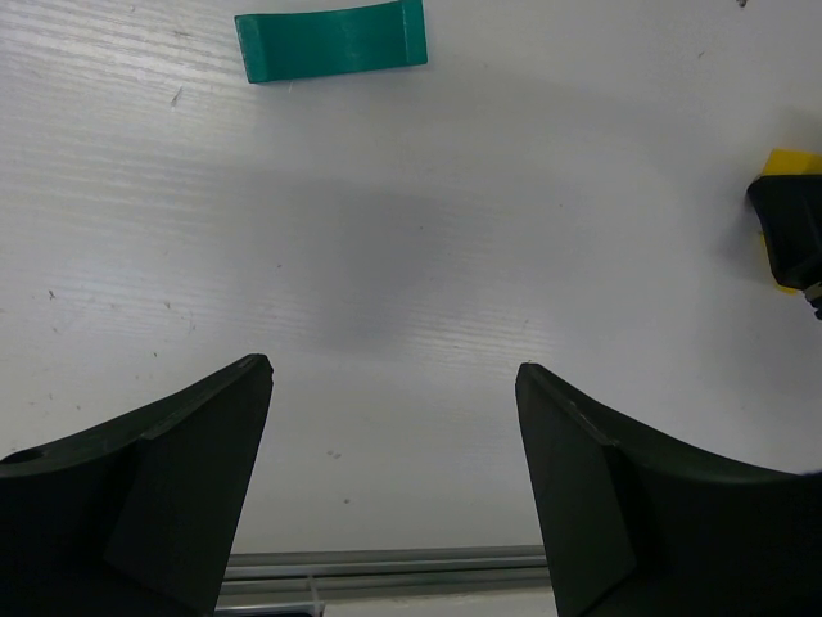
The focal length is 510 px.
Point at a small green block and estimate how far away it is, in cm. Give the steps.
Location: (287, 45)
Opposite edges: (242, 50), (423, 30)
Apparent size = √((423 - 242)² + (50 - 30)²) = 182 px
Actual size ≈ 7.4 cm
Depth = focal length · actual size / apparent size = 510 · 7.4 / 182 = 20.7 cm
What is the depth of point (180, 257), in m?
0.24
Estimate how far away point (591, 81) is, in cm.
25.6
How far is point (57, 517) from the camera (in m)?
0.06
